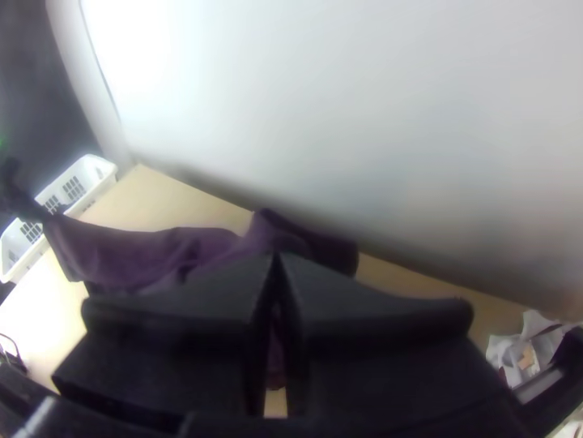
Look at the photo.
Operator: Length of the straight line joining the surface at (246, 83) and the surface at (274, 94)? (in inches)
Robot: 2.8 inches
Operator: The surface at (389, 233) vs the surface at (274, 94), which is nearer the lens?
Robot: The surface at (274, 94)
Operator: the camera and the surface at (436, 268) less than 50 inches apart?
Robot: Yes
